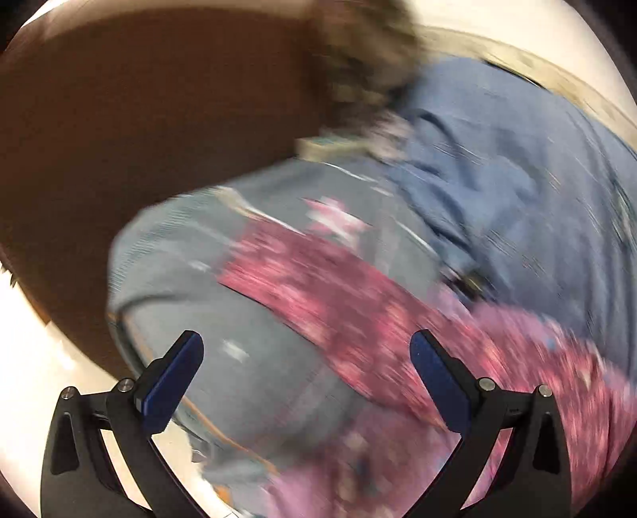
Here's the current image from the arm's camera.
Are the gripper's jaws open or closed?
Open
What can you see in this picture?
I can see a black gripper with two jaws, a pile of blue denim-like, greyish and pink patterned fabrics, and a dark brown surface beside a pale one.
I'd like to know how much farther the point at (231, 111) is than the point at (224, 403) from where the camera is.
approximately 5.6 inches
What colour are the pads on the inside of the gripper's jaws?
The pads are dark navy blue.
